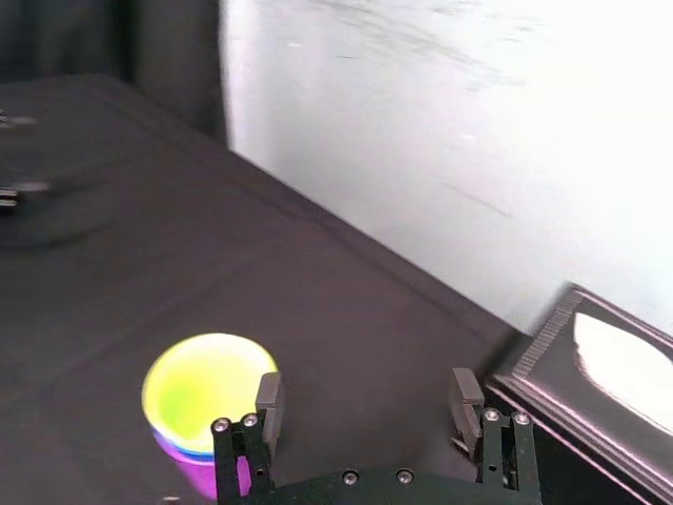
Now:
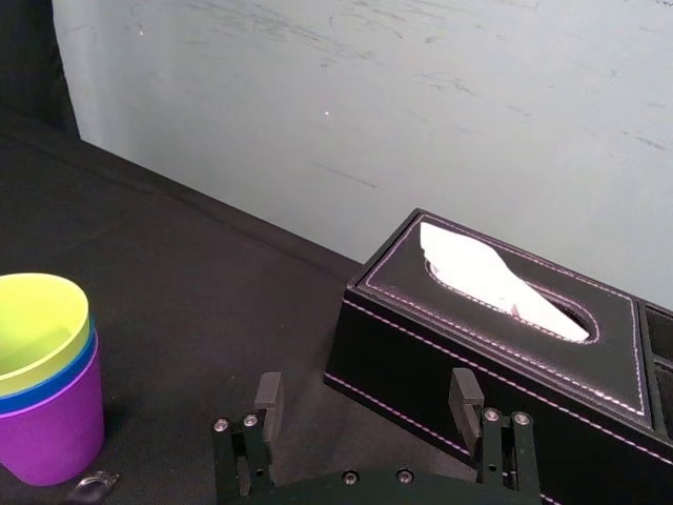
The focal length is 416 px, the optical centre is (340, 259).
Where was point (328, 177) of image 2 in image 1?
[459, 199]
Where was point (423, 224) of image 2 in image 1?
[579, 315]
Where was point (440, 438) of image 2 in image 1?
out of view
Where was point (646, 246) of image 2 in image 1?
out of view
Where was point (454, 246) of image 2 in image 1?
[615, 347]
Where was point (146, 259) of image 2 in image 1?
[294, 289]
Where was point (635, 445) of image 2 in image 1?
out of view
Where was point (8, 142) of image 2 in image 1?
[184, 158]
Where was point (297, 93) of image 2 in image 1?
[438, 114]
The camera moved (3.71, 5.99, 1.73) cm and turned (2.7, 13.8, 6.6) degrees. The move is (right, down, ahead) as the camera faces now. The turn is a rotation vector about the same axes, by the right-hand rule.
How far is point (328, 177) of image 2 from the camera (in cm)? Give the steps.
Same point in image 1: (459, 199)
Lens distortion: small
Without the rotation = (459, 199) rotated by (-2.7, -13.8, -6.6) degrees = (349, 214)
Parallax in y = 214 - 177 = 37 px
Pixels from centre = 214 - 259 = -45 px
Depth = (focal length * move down - pixels from centre * move ahead) / parallax = (416 * 5.99 - (-45) * 1.73) / 37 = (2491.84 - (-77.85)) / 37 = 2569.69 / 37 = 69.5 cm
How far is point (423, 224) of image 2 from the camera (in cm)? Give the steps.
Same point in image 1: (579, 315)
Lens distortion: small
Without the rotation = (579, 315) rotated by (-2.7, -13.8, -6.6) degrees = (466, 309)
Parallax in y = 309 - 224 = 85 px
Pixels from centre = 309 - 259 = 50 px
Depth = (focal length * move down - pixels from centre * move ahead) / parallax = (416 * 5.99 - 50 * 1.73) / 85 = (2491.84 - 86.5) / 85 = 2405.34 / 85 = 28.3 cm
